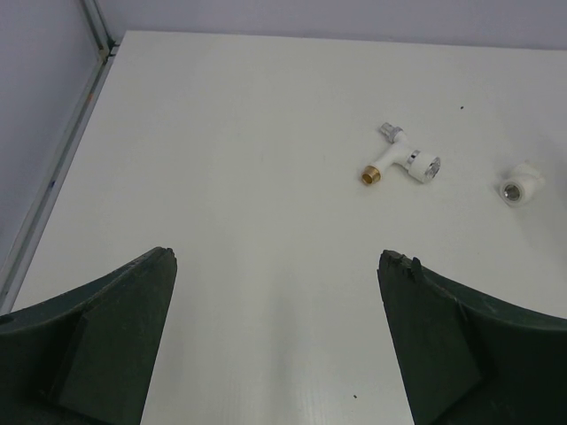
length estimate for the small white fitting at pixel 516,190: 5.6cm
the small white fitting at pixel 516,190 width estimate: 3.9cm
